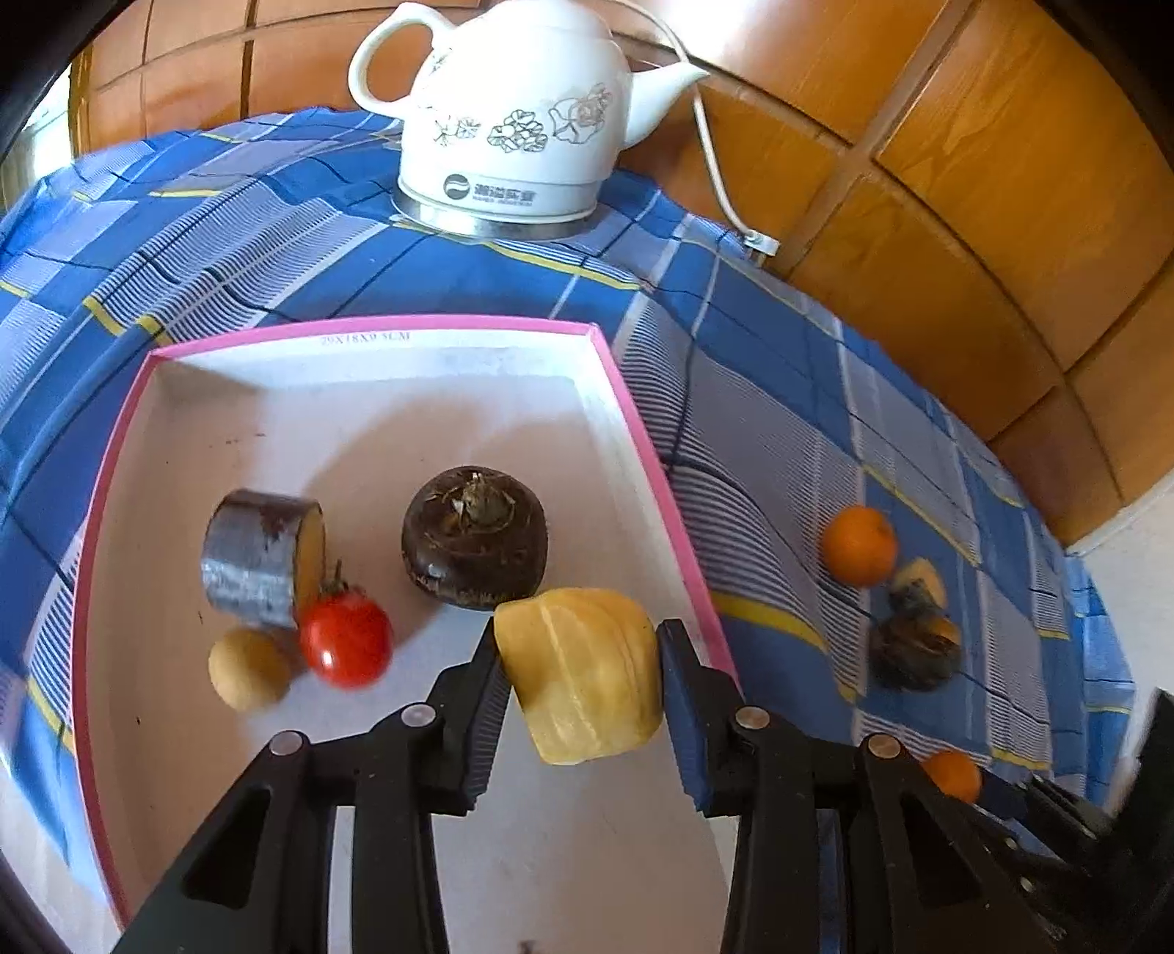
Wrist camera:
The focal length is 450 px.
(1) How wide is the dark round root at (474, 536) where the fingers would close on it (centimetres)? Round it.
Solution: roughly 4 cm
(2) Depth-wise, which is further back, the dark round root at (474, 536) or the tomato at (345, 639)?
Solution: the dark round root
(3) How far off is the pink box at (646, 448) from whoever took this picture (centimetres)? Round it.
Solution: roughly 15 cm
(4) Checking: how far is the pink box at (646, 448) from the dark round root at (474, 536) (centimetres)? Round it.
Solution: roughly 7 cm
